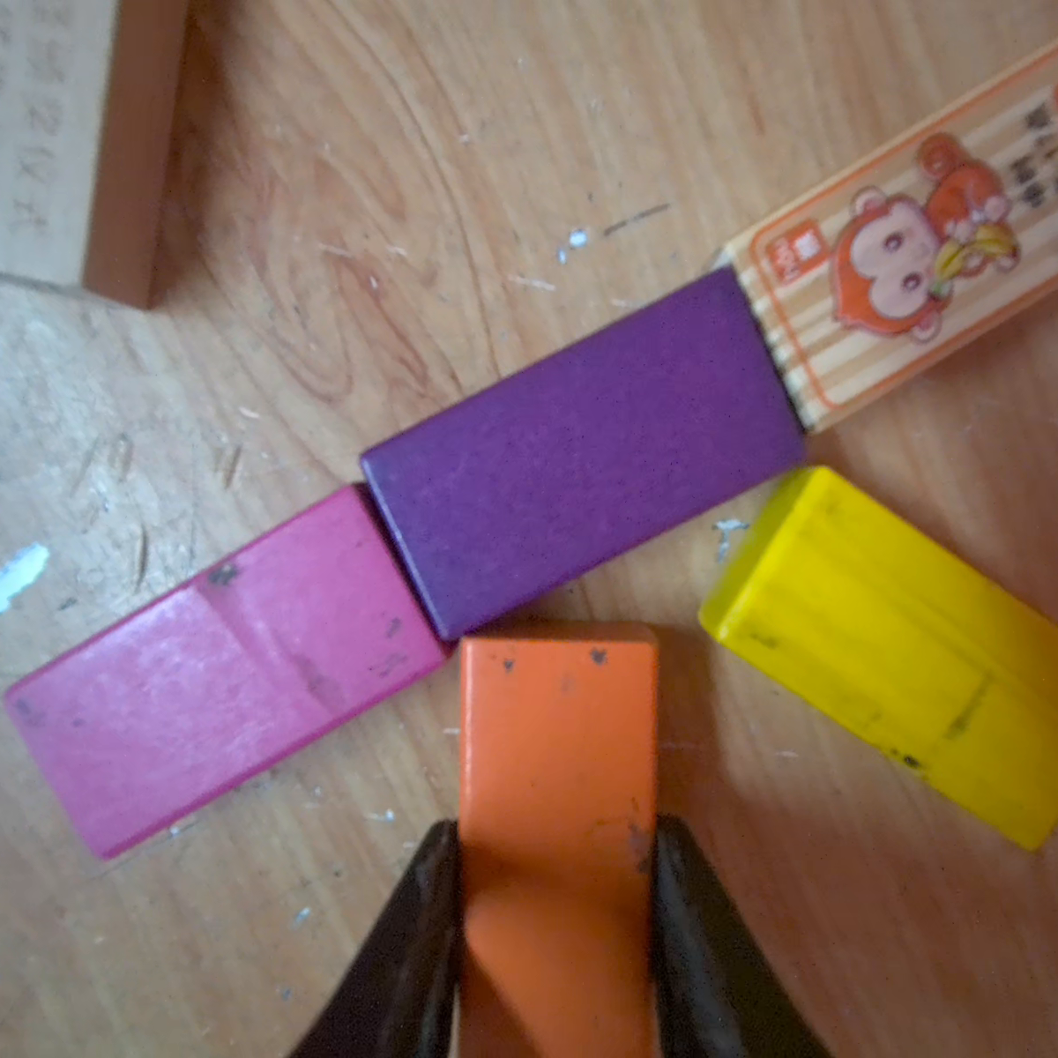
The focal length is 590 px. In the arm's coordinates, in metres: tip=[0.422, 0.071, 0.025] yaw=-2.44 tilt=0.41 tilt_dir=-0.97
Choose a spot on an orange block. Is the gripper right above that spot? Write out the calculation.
Orange block: at (561, 685)
Where the gripper would land: (561, 853)
Offset right in the image ≈ -0.001 m
Offset up in the image ≈ 0.028 m
Image right, in the arm's axes = (cos(yaw), sin(yaw)) = (cos(-2.44), sin(-2.44)) = (-0.764, -0.645)
Image up, in the arm's axes = (-sin(yaw), cos(yaw)) = (0.645, -0.764)
Move = offset right · image right + offset up · image up = -0.001 · (-0.764, -0.645) + 0.028 · (0.645, -0.764) = (0.019, -0.021) m
Target = tip + move = (0.422, 0.071) + (0.019, -0.021) = (0.441, 0.050) m
Distance to move = √(0.019² + (-0.021)²) = 0.028 m
Lined up (within 0.02 m)? 0.028 ≥ 0.02, so no
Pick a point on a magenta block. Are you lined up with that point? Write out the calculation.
Magenta block: at (290, 637)
Where the gripper would land: (561, 853)
Offset right in the image ≈ -0.040 m
Offset up in the image ≈ 0.034 m
Image right, in the arm's axes = (cos(yaw), sin(yaw)) = (cos(-2.44), sin(-2.44)) = (-0.764, -0.645)
Image up, in the arm's axes = (-sin(yaw), cos(yaw)) = (0.645, -0.764)
Move = offset right · image right + offset up · image up = -0.040 · (-0.764, -0.645) + 0.034 · (0.645, -0.764) = (0.052, 0.000) m
Target = tip + move = (0.422, 0.071) + (0.052, 0.000) = (0.474, 0.071) m
Distance to move = √(0.052² + 0.000²) = 0.052 m
Lined up (within 0.02 m)? 0.052 ≥ 0.02, so no
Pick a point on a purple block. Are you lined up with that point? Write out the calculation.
Purple block: at (643, 424)
Where the gripper would land: (561, 853)
Offset right in the image ≈ 0.012 m
Offset up in the image ≈ 0.063 m
Image right, in the arm's axes = (cos(yaw), sin(yaw)) = (cos(-2.44), sin(-2.44)) = (-0.764, -0.645)
Image up, in the arm's axes = (-sin(yaw), cos(yaw)) = (0.645, -0.764)
Move = offset right · image right + offset up · image up = 0.012 · (-0.764, -0.645) + 0.063 · (0.645, -0.764) = (0.031, -0.056) m
Target = tip + move = (0.422, 0.071) + (0.031, -0.056) = (0.453, 0.015) m
Distance to move = √(0.031² + (-0.056)²) = 0.064 m
Lined up (within 0.02 m)? 0.064 ≥ 0.02, so no
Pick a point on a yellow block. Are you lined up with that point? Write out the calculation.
Yellow block: at (843, 600)
Where the gripper would land: (561, 853)
Offset right in the image ≈ 0.042 m
Offset up in the image ≈ 0.039 m
Image right, in the arm's axes = (cos(yaw), sin(yaw)) = (cos(-2.44), sin(-2.44)) = (-0.764, -0.645)
Image up, in the arm's axes = (-sin(yaw), cos(yaw)) = (0.645, -0.764)
Move = offset right · image right + offset up · image up = 0.042 · (-0.764, -0.645) + 0.039 · (0.645, -0.764) = (-0.007, -0.057) m
Target = tip + move = (0.422, 0.071) + (-0.007, -0.057) = (0.415, 0.014) m
Distance to move = √((-0.007)² + (-0.057)²) = 0.057 m
Lined up (within 0.02 m)? 0.057 ≥ 0.02, so no
